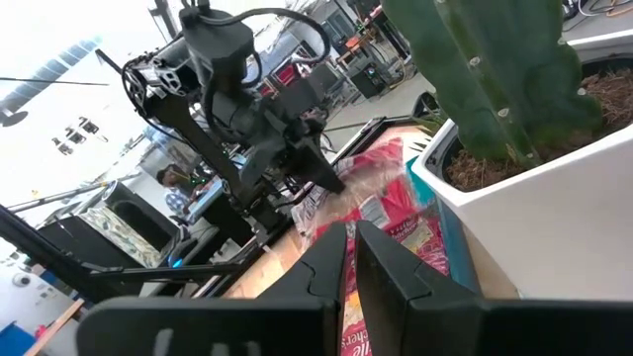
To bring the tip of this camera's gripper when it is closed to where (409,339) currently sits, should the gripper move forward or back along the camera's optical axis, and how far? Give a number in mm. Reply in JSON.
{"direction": "back", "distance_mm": 54}

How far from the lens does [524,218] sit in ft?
0.492

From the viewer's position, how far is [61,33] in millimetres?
2876

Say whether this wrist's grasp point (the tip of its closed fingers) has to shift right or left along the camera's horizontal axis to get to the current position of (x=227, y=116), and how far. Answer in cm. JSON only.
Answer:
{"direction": "left", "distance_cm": 11.9}

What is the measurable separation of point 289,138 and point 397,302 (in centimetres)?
32.3

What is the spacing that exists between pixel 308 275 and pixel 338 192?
32.9cm

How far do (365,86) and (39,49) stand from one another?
3.454m

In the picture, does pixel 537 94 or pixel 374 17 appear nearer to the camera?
pixel 537 94

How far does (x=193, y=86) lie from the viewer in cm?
38.7

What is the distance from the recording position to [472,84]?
0.169 meters

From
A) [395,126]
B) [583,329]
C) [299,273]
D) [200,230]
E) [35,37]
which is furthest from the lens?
[35,37]

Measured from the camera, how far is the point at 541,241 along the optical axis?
0.519 feet

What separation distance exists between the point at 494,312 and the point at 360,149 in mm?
783

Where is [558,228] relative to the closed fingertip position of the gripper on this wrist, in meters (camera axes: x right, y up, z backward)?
(0.101, -0.004, -0.040)

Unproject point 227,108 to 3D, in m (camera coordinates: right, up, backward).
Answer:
(-0.107, 0.082, -0.368)

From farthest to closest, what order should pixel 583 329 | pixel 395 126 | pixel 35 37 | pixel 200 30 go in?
pixel 35 37, pixel 395 126, pixel 200 30, pixel 583 329

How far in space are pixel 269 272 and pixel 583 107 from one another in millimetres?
593

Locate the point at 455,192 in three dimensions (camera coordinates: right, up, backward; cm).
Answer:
(6.9, -0.6, -16.4)

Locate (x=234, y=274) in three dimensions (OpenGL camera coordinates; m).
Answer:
(-0.203, -0.222, -0.754)

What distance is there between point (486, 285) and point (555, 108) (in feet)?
0.597

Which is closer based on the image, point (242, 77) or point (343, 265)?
point (343, 265)

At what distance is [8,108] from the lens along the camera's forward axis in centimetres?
278.3

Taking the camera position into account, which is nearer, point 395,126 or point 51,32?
point 395,126

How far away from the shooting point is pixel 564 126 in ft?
0.529

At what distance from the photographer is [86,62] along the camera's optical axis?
10.051 feet

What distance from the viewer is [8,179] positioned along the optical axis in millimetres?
3112

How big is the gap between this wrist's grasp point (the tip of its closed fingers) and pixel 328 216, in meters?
0.283
